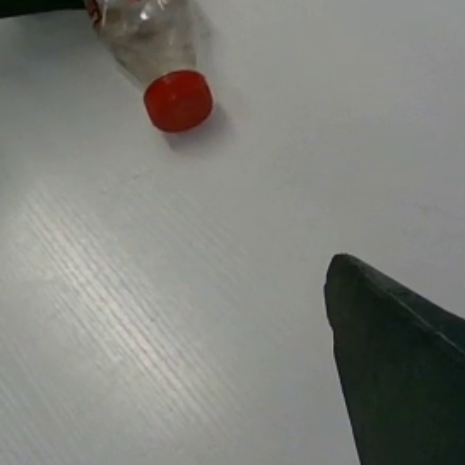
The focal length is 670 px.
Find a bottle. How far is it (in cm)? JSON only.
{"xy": [135, 0], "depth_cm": 42.7}
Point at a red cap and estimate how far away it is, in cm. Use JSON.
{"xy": [178, 98], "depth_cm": 40.1}
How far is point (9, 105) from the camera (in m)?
0.461
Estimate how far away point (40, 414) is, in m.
0.366
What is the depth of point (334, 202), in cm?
38.9
